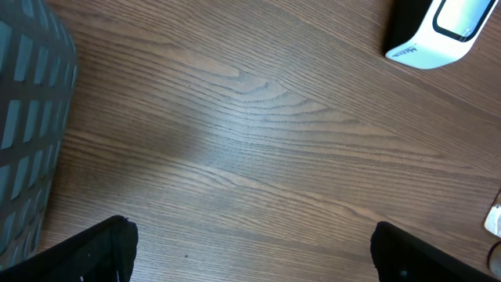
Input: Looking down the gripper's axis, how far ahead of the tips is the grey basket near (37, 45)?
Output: About 8.8 cm along the axis.
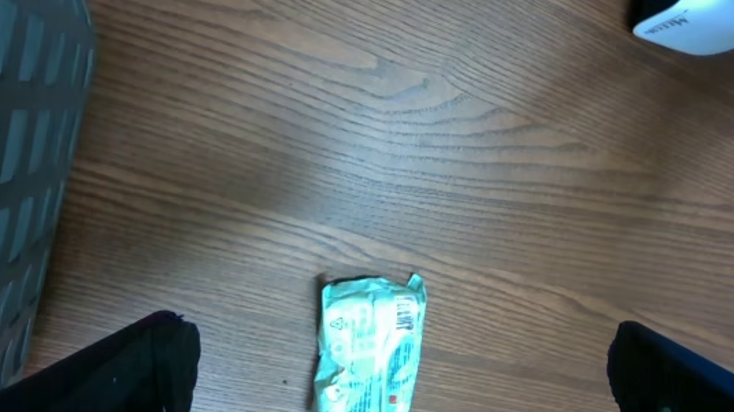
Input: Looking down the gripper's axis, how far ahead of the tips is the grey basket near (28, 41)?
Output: About 8.5 cm along the axis.
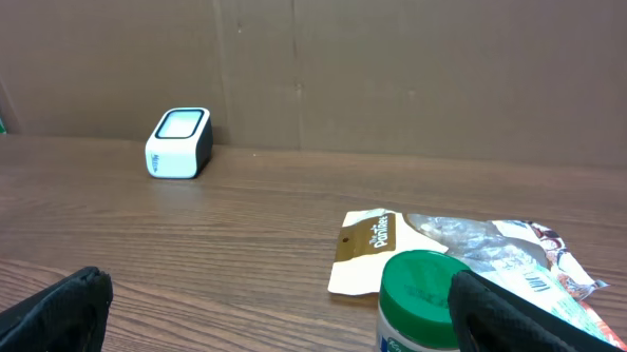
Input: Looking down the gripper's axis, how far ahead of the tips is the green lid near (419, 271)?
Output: About 11.1 cm along the axis.
